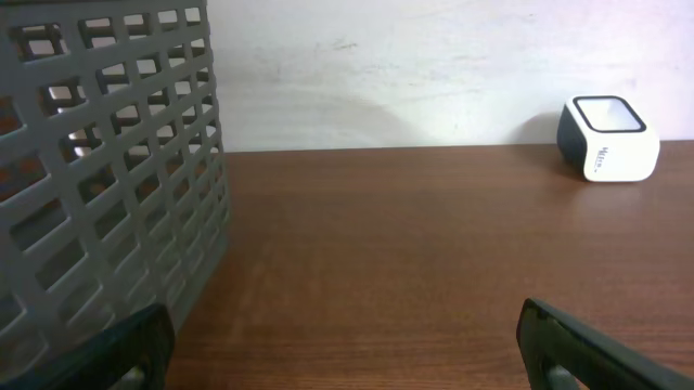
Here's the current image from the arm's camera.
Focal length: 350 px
Relative to the camera, the spot at (x=364, y=139) sits at a depth of 63 centimetres.
The distance separating the spot at (x=374, y=187) and the spot at (x=117, y=265) is roughly 35 centimetres.
From the viewpoint of this photo, the spot at (x=374, y=187) is 50 centimetres away.
In this image, the depth of the spot at (x=633, y=74) is roughly 54 centimetres.
Along the camera's viewing axis, the spot at (x=117, y=265) is 21 centimetres out.
The camera is separated from the spot at (x=217, y=274) by 36 centimetres.
The camera depth at the spot at (x=535, y=236) is 39 centimetres.
Looking through the camera, the spot at (x=608, y=285) is about 32 centimetres away.
